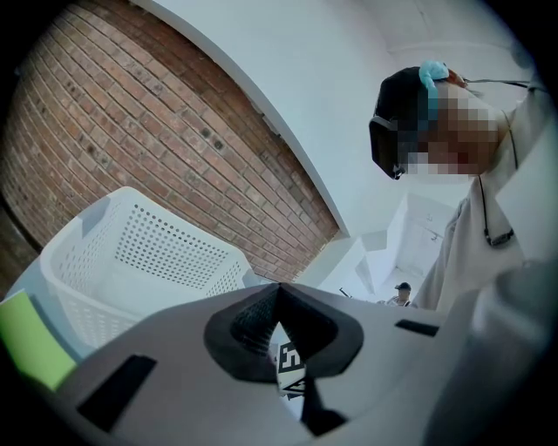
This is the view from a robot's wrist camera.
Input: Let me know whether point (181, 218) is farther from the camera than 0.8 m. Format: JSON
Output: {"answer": false}
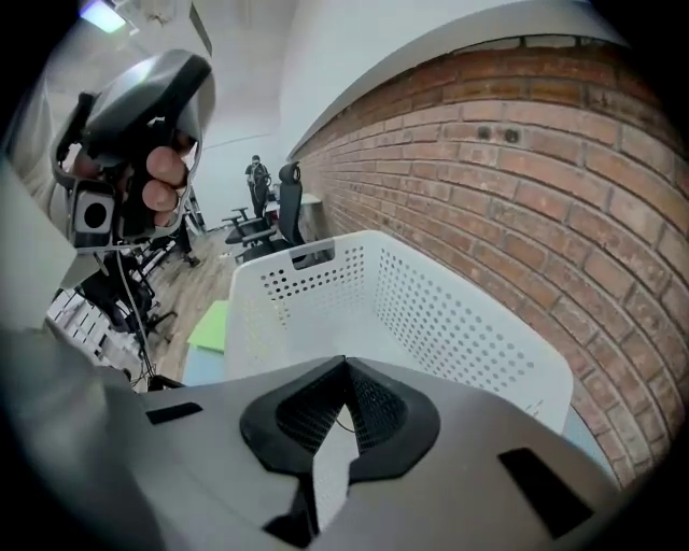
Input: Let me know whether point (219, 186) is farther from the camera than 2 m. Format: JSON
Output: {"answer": true}
